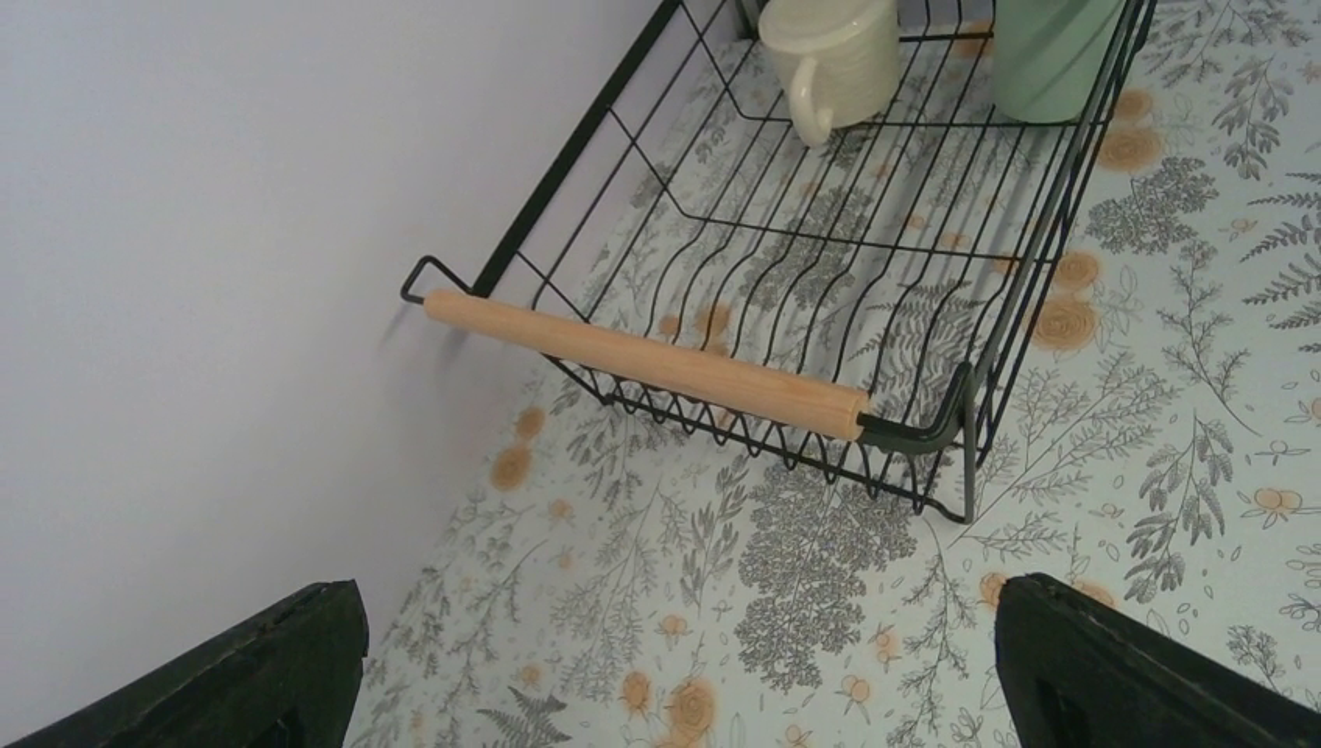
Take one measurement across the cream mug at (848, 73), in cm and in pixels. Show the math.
Actual size ≈ 9.6 cm
Endpoints: (776, 73), (898, 73)
Size in the image = 898 - 776 = 122 px
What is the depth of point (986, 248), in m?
0.465
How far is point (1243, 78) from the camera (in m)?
0.446
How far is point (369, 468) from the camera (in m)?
0.485
